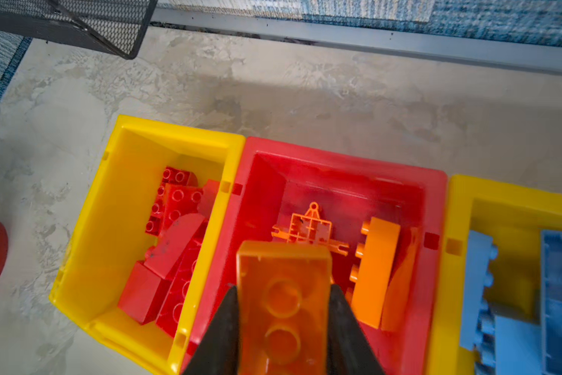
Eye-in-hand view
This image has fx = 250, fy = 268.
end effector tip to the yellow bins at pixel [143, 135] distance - 188 mm
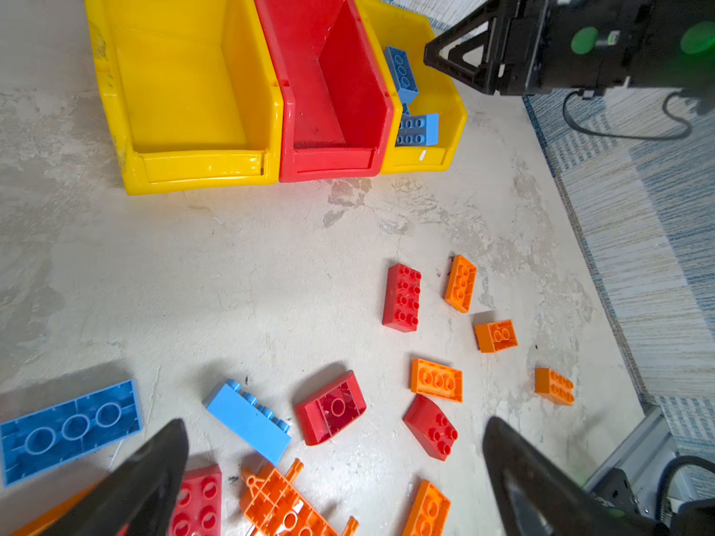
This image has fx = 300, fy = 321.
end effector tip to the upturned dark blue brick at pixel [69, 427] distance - 186 mm
